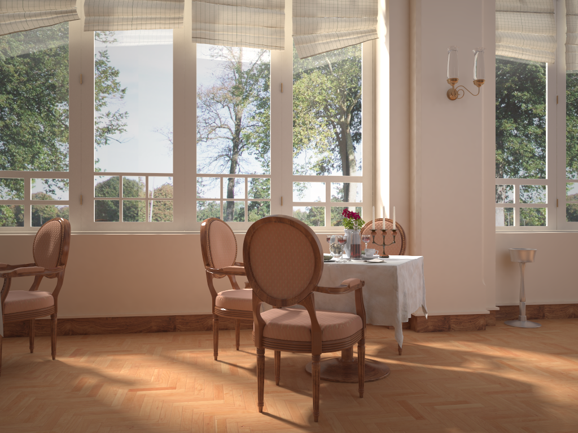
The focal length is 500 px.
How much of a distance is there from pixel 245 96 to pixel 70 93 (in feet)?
4.70

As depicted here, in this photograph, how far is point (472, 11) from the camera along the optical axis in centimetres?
414

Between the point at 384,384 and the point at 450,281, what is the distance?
5.30 feet

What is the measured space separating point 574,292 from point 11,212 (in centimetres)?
501

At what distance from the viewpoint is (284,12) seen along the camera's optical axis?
4.39 metres

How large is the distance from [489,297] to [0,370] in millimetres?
3702

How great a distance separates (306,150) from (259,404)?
2.59 metres

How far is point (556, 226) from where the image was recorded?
15.8 feet

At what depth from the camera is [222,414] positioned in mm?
2331

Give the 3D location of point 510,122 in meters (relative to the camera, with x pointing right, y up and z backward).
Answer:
(2.11, 0.96, -4.76)

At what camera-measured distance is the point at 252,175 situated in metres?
4.35

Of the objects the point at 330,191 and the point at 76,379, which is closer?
the point at 76,379

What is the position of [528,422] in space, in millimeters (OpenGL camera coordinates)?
(1072, -895, -2244)

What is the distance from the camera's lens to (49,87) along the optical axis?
13.4 feet

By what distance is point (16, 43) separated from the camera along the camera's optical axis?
405 cm

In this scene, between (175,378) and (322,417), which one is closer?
(322,417)

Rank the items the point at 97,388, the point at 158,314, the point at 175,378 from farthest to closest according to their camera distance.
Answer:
the point at 158,314
the point at 175,378
the point at 97,388

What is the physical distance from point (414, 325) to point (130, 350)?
2.23 meters

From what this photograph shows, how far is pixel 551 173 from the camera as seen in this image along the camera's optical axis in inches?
189

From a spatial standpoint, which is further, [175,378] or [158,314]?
[158,314]

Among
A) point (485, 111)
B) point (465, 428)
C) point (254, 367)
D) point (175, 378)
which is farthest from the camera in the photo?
point (485, 111)

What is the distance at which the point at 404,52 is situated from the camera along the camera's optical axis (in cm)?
420

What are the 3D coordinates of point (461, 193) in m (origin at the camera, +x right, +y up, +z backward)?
(1.42, 0.24, -4.13)
